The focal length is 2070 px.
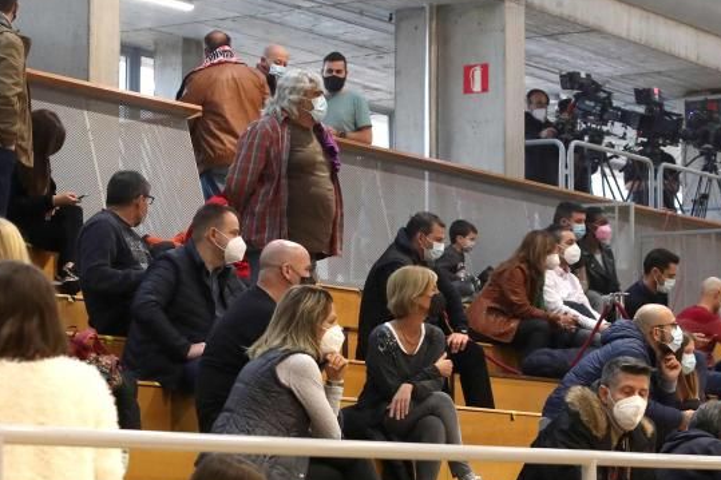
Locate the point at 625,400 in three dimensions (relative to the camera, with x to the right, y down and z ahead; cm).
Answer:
(102, 62, 791)

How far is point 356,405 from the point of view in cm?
901

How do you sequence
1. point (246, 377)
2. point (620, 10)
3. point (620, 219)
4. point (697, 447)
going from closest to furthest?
point (246, 377) → point (697, 447) → point (620, 219) → point (620, 10)

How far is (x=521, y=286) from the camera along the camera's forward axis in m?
13.0

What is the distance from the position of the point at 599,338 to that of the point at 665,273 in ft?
4.19

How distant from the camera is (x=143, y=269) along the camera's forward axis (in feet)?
31.6

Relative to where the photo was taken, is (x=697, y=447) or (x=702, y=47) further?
(x=702, y=47)

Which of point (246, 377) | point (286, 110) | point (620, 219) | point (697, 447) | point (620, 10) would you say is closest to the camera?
point (246, 377)

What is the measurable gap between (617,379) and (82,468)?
3.65m

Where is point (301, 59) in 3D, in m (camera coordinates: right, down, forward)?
(-0.64, -1.95, 22.43)

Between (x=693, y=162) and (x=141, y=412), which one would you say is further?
(x=693, y=162)

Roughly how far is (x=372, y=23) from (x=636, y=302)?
757cm

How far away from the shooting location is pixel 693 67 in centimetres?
2202

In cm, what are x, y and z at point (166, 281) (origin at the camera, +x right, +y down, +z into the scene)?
(-86, 18, 914)

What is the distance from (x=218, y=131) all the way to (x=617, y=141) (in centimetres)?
973

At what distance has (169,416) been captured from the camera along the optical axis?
29.8 ft

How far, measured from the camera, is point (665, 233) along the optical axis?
58.0ft

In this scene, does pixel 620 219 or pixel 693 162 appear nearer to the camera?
pixel 620 219

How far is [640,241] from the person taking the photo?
17271 mm

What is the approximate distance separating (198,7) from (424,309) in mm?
11532

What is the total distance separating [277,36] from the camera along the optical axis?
21.3m

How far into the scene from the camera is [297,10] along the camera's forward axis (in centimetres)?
1987

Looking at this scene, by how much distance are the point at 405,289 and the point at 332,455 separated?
4133 mm
